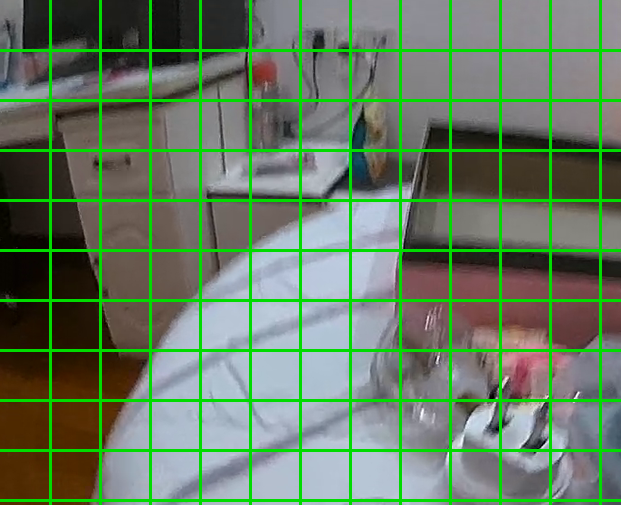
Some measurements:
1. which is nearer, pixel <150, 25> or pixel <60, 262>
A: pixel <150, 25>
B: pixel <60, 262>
A: pixel <150, 25>
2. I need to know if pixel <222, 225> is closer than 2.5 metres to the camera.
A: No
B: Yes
B: Yes
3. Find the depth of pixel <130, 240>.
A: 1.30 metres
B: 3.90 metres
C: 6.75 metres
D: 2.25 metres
A: 1.30 metres
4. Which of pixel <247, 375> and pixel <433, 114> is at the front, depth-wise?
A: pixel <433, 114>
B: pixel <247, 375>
B: pixel <247, 375>
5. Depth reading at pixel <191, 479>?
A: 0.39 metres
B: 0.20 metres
B: 0.20 metres
